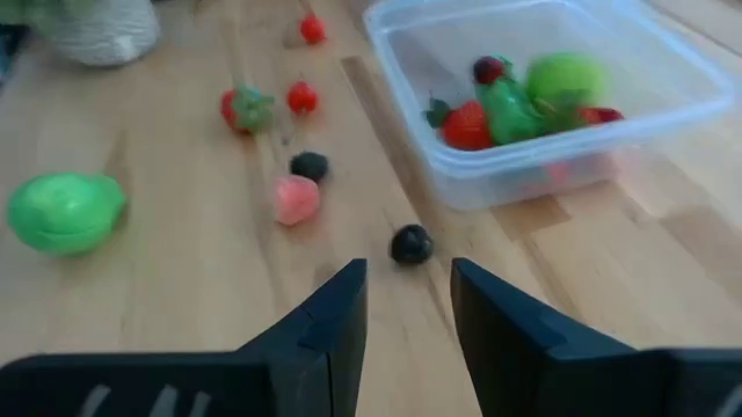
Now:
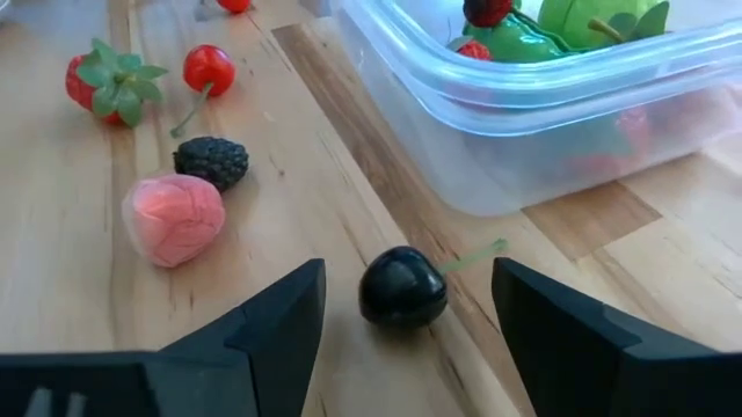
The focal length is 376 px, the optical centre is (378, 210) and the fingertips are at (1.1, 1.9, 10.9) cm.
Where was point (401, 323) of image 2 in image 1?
[409, 261]
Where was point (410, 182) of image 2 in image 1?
[424, 184]
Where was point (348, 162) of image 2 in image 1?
[387, 168]
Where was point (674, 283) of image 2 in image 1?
[564, 256]
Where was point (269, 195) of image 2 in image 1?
[340, 185]
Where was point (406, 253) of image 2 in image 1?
[415, 227]
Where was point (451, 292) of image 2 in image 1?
[436, 249]
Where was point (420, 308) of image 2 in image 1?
[418, 254]
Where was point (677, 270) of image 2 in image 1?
[568, 250]
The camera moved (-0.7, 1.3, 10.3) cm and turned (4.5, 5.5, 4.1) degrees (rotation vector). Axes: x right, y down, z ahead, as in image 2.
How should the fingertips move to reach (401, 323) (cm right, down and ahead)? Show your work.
Same point in image 1: (409, 261)
Lens distortion: small
Without the rotation = (409, 261) rotated by (-4.5, -5.5, -4.1) degrees = (378, 290)
Disparity in y = 290 - 323 = -33 px
Pixels from centre = 290 - 210 = 80 px
Depth = (focal length * move down - pixels from centre * move ahead) / disparity = (376 * 1.3 - 80 * 10.3) / (-33) = (488.8 - 824) / (-33) = -335.2 / (-33) = 10.2 cm
Right of the camera = (x - centre x) * depth / focal length = (401 - 378) * 10.2 / 376 = 0.6 cm
Down from the camera = (y - centre y) * depth / focal length = (323 - 210) * 10.2 / 376 = 3.1 cm
From the fingertips = (right, down, depth) - fingertips = (0.6, 3.1, 10.2) - (1.1, 1.9, 10.9) = (-0.5, 1.2, -0.7) cm
Would closing now pinch that exact spot? yes
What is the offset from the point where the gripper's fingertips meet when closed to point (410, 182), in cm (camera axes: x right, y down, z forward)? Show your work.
Same point in image 1: (424, 184)
Lens distortion: small
Without the rotation = (424, 184) rotated by (-4.5, -5.5, -4.1) degrees = (387, 212)
Disparity in y = 212 - 182 = 30 px
Pixels from centre = 212 - 210 = 2 px
Depth = (focal length * move down - pixels from centre * move ahead) / disparity = (376 * 1.3 - 2 * 10.3) / 30 = (488.8 - 20.6) / 30 = 468.2 / 30 = 15.6 cm
Right of the camera = (x - centre x) * depth / focal length = (410 - 378) * 15.6 / 376 = 1.3 cm
Down from the camera = (y - centre y) * depth / focal length = (182 - 210) * 15.6 / 376 = -1.2 cm
From the fingertips = (right, down, depth) - fingertips = (1.3, -1.2, 15.6) - (1.1, 1.9, 10.9) = (0.2, -3.1, 4.7) cm
Would closing now pinch that exact spot? no
